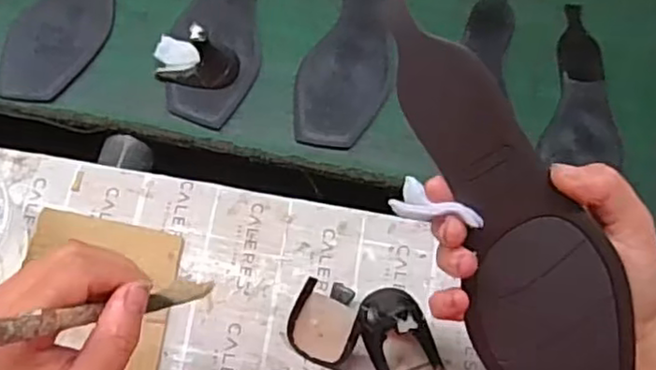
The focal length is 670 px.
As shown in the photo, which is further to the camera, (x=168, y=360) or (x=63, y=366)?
(x=168, y=360)

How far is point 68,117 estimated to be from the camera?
558 millimetres

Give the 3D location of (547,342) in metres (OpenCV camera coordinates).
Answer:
(0.112, 0.080, 0.339)

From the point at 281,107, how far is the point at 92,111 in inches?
6.24

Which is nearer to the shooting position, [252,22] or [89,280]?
[89,280]

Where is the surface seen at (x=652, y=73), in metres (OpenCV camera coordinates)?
(0.312, -0.107, 0.647)

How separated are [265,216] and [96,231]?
0.415 feet

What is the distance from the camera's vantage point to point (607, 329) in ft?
1.070

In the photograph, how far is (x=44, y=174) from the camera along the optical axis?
1.709ft

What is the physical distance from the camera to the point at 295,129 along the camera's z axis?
580 mm

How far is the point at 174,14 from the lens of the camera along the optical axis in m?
0.600

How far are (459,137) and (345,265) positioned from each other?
0.199 metres

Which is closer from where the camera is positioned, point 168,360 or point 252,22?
point 168,360

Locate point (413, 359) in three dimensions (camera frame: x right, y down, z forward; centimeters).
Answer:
(6.0, 12.3, 47.0)

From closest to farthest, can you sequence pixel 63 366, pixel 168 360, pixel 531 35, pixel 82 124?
pixel 63 366
pixel 168 360
pixel 82 124
pixel 531 35

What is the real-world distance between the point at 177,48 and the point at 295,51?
0.340 feet

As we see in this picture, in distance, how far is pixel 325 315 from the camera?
44.9cm

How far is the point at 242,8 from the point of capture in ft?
2.012

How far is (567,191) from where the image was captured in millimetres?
314

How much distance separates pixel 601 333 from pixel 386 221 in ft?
0.689

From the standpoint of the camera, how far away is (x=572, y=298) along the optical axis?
1.084 feet

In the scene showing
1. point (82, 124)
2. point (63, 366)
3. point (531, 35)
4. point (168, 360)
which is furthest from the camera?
point (531, 35)

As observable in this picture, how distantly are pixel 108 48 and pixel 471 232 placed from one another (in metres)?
0.393
